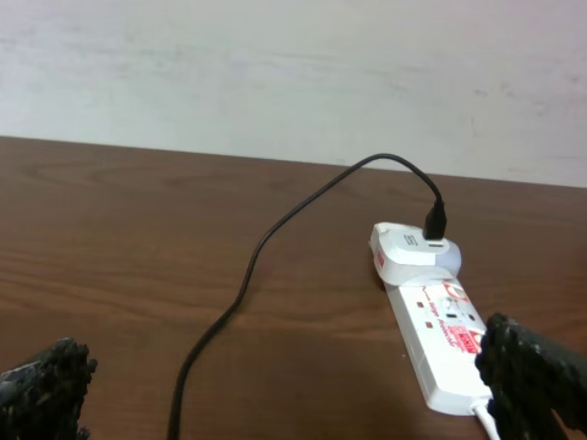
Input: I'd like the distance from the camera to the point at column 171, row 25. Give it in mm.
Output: 522 mm
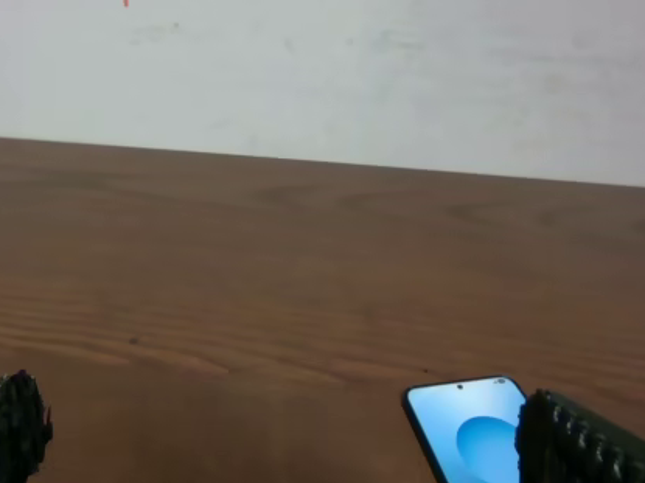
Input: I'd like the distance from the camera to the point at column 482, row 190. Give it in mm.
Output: 596 mm
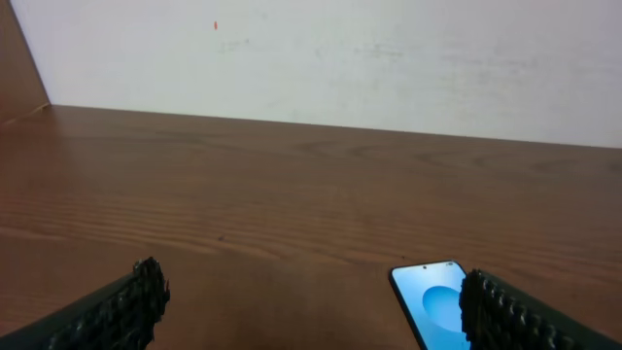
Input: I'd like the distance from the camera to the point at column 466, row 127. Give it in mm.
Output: 611 mm
